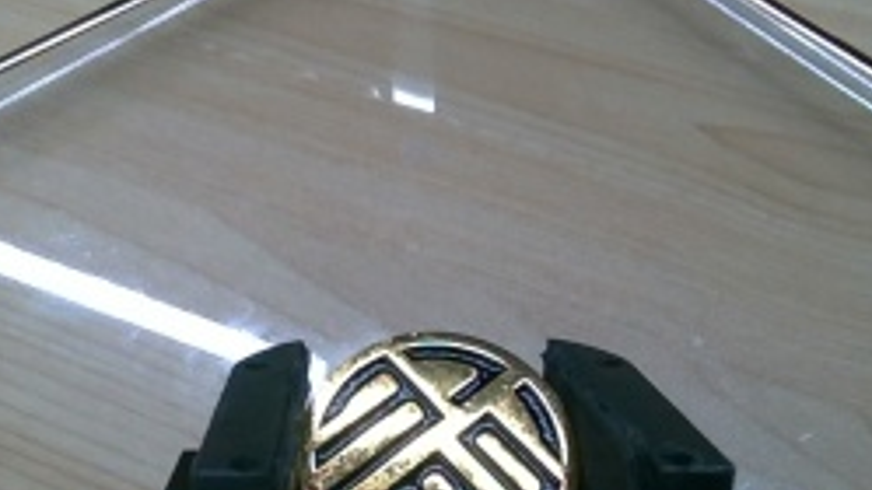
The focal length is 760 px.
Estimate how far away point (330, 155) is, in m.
0.156
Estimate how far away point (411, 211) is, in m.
0.149
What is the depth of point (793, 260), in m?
0.142
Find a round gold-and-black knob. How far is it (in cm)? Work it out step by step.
Location: (436, 463)
Edge pixels: (309, 465), (569, 465)
Apparent span = 569 - 309 = 260 px
Actual span ≈ 2.9 cm
Distance from the camera = focal length * actual span / apparent span = 760 * 2.9 / 260 = 8.5 cm
